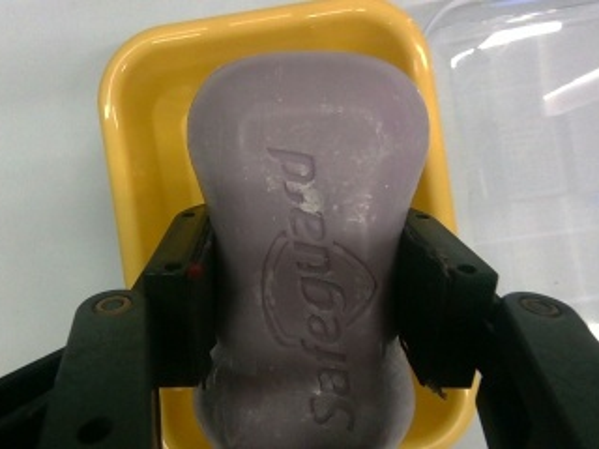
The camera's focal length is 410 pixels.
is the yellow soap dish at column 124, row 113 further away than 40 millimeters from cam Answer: yep
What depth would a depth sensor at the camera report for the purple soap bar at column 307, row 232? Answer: 71 millimeters
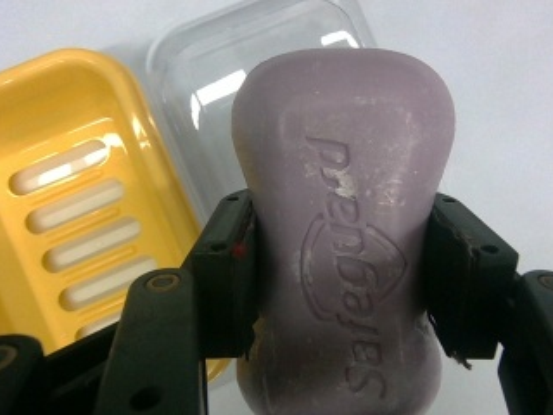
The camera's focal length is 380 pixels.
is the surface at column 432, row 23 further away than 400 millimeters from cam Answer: nope
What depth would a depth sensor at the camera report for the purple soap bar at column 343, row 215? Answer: 72 millimeters
